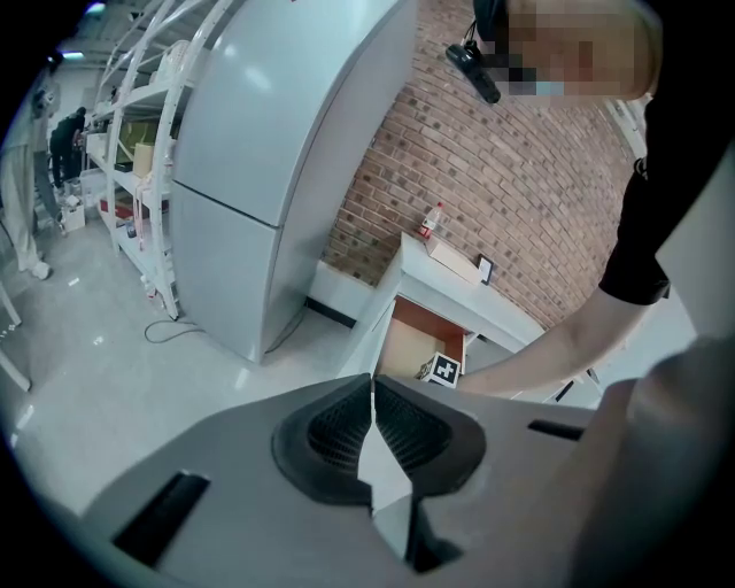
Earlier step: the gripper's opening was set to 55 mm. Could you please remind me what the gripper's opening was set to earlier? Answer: 55 mm
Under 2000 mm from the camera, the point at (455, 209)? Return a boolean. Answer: true
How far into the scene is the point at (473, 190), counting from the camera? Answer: 755 mm
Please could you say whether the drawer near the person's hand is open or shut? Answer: Open
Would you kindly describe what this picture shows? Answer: A wide-angle view past a gripper shows a person reaching towards a drawer beside a brick-patterned wall, with a tall fridge-like unit and white shelves to the left.
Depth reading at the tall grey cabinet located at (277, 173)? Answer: 321 mm
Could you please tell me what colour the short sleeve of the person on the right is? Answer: Black
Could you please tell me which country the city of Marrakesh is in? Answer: Marrakesh is in Morocco.
